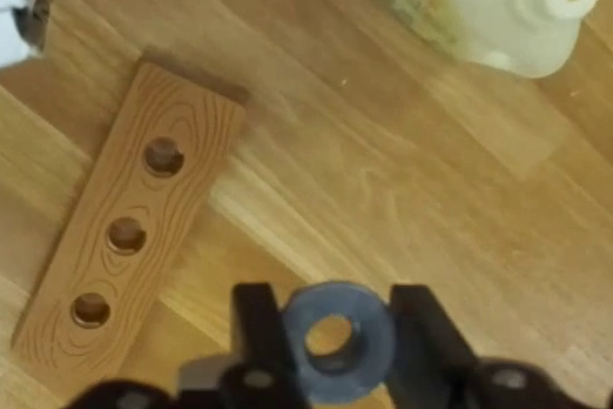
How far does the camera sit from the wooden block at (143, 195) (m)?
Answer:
about 0.296 m
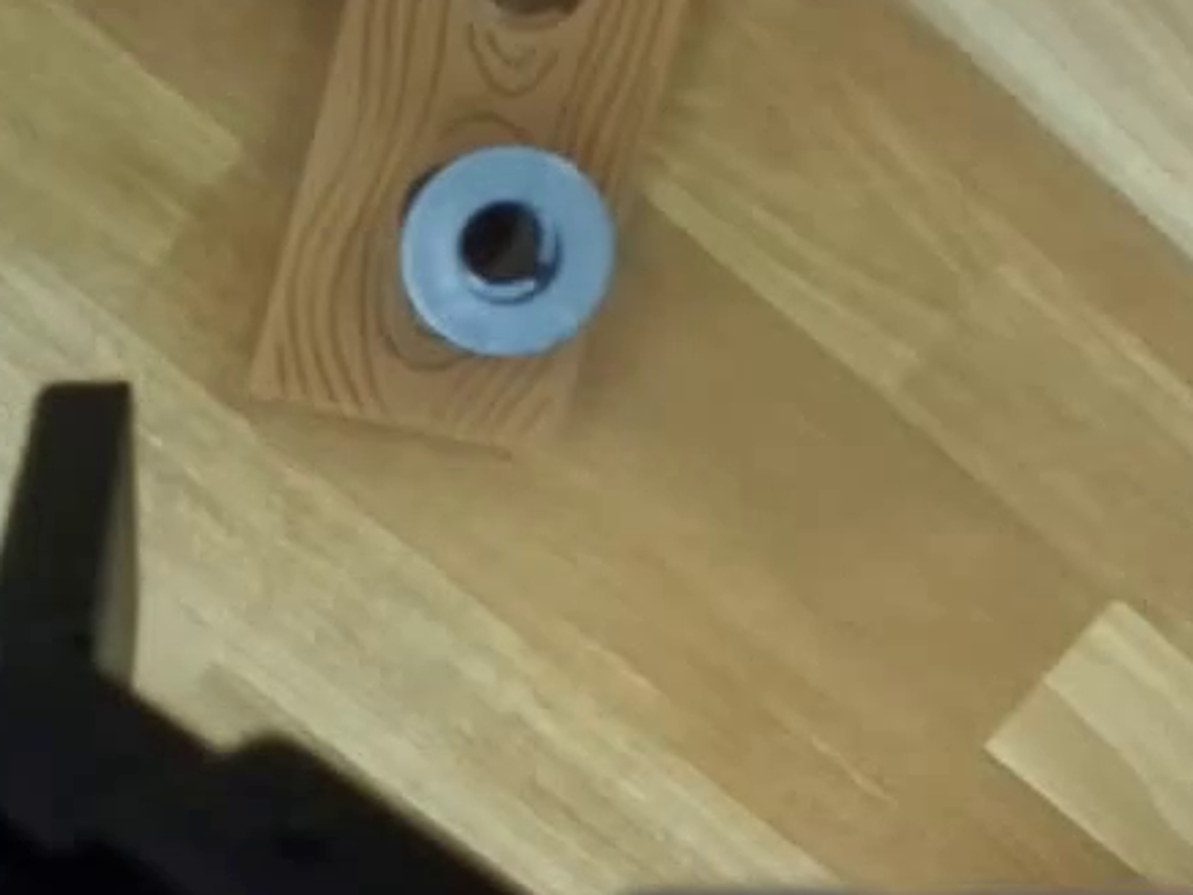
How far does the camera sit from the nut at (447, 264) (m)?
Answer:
about 0.241 m
